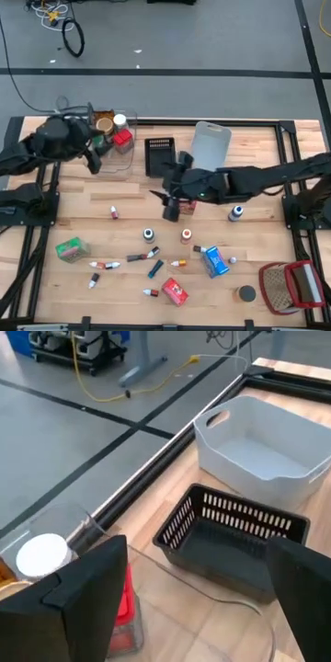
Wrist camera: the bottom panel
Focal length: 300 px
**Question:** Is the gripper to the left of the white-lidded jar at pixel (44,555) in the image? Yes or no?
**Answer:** no

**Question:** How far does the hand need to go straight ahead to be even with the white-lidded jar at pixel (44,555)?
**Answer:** about 13.3 cm

